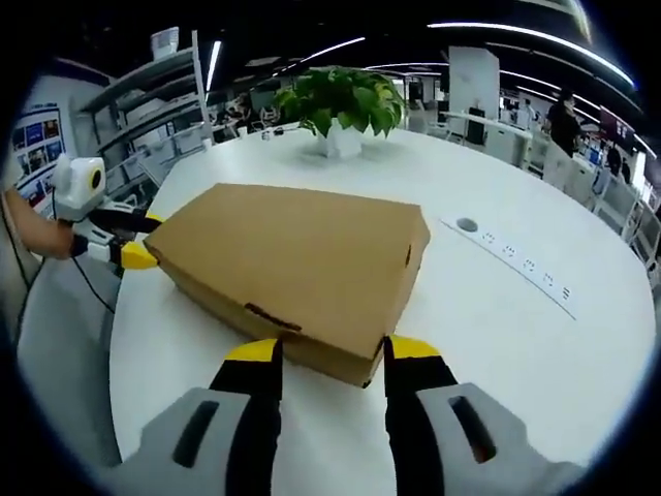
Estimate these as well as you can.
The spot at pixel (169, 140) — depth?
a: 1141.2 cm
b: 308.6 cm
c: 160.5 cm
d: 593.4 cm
c: 160.5 cm

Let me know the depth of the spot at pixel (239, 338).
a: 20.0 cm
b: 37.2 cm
a: 20.0 cm

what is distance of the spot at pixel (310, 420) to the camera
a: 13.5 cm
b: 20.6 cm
a: 13.5 cm

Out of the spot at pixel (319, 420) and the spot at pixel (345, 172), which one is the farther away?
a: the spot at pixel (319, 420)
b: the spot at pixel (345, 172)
b: the spot at pixel (345, 172)

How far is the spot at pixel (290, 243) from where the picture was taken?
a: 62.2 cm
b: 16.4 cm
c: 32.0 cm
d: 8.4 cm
b: 16.4 cm

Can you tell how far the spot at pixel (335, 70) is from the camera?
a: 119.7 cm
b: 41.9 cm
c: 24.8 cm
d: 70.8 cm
b: 41.9 cm

